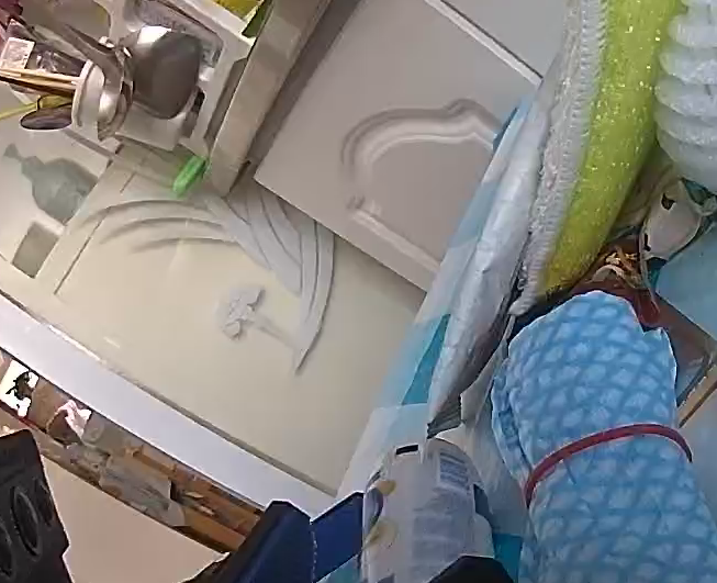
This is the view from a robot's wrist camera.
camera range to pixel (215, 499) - 2.711 metres
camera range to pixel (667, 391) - 0.137 metres
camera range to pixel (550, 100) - 0.184 metres
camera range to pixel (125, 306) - 0.816 metres
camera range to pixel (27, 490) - 0.178 metres
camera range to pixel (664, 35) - 0.128 metres
